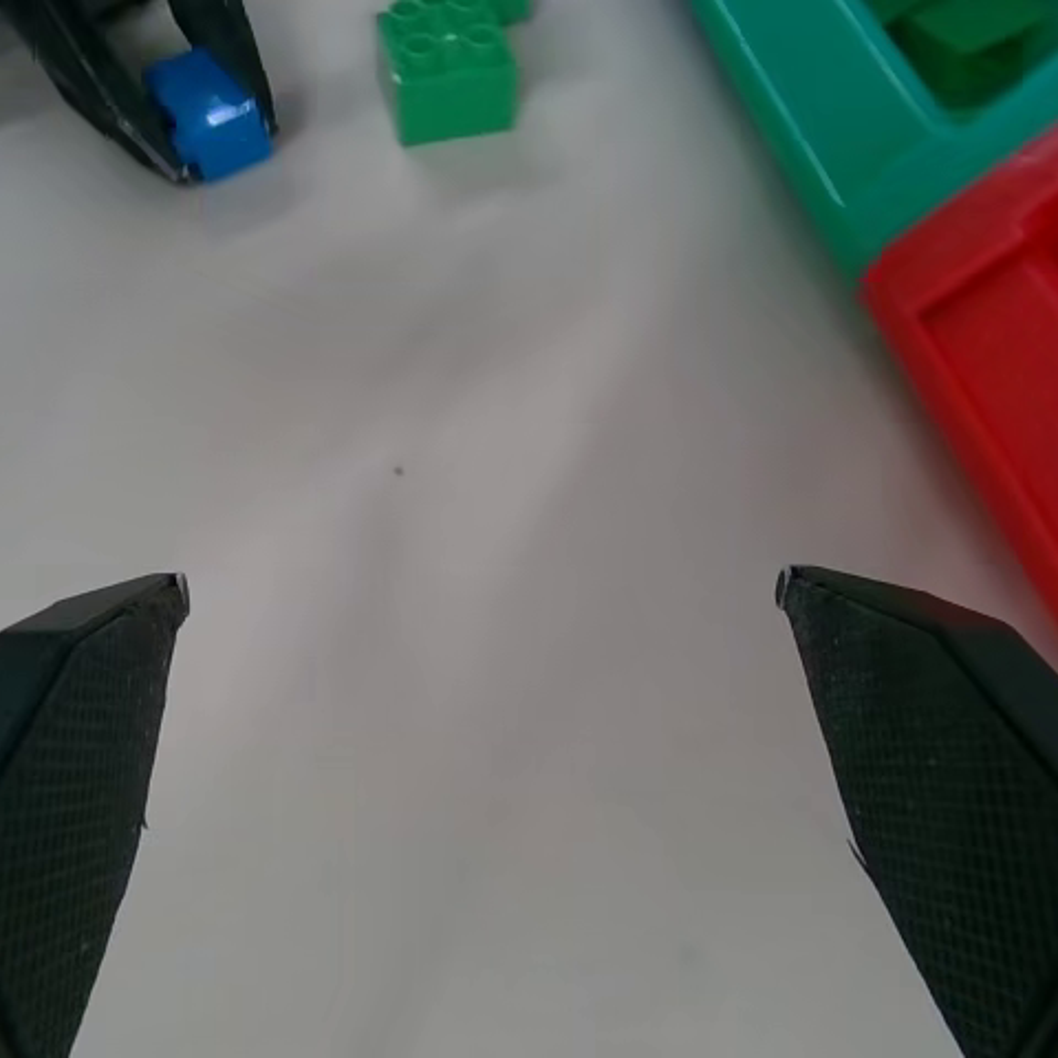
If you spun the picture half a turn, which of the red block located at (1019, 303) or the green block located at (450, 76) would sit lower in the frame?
the green block
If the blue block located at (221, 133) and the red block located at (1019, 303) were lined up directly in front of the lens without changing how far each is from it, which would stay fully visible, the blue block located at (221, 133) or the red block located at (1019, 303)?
the red block
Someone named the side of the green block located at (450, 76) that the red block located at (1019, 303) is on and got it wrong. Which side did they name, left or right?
left
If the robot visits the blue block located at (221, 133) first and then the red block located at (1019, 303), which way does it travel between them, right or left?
right
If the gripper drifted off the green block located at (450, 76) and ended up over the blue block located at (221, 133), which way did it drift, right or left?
left
